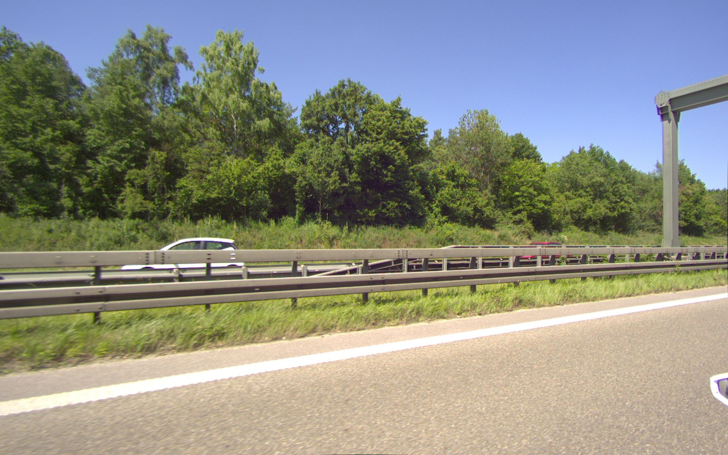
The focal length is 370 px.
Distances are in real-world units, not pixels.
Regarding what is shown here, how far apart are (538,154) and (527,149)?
11.1 feet

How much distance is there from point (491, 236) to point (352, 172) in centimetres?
1736

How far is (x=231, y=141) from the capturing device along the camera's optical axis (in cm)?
4020

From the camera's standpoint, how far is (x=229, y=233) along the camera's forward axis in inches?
1105

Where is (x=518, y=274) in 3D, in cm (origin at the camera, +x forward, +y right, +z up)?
(820, 334, -93)

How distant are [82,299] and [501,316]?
6.20 meters

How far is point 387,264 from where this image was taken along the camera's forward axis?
9764 millimetres

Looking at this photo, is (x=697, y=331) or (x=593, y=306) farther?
(x=593, y=306)

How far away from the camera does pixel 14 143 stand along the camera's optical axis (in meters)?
24.7

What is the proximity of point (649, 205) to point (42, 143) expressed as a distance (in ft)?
259

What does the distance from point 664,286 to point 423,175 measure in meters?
31.6

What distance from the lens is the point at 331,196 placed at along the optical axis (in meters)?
34.1

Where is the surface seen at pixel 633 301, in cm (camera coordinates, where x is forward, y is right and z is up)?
(818, 583, -150)

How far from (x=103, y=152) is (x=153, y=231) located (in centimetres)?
697

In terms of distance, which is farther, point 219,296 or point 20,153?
point 20,153

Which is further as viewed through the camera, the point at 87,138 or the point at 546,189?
the point at 546,189

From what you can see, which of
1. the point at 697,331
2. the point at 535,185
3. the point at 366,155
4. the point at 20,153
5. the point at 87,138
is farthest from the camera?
the point at 535,185

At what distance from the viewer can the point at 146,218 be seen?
2988 centimetres

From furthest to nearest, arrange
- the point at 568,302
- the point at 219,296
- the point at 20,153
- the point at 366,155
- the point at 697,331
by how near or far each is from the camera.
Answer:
the point at 366,155
the point at 20,153
the point at 568,302
the point at 697,331
the point at 219,296

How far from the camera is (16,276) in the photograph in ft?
19.7

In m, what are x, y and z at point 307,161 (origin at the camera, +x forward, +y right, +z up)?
(32.72, -5.17, 5.80)

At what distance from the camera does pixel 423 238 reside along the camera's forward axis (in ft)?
120

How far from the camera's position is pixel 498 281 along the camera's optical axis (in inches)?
376
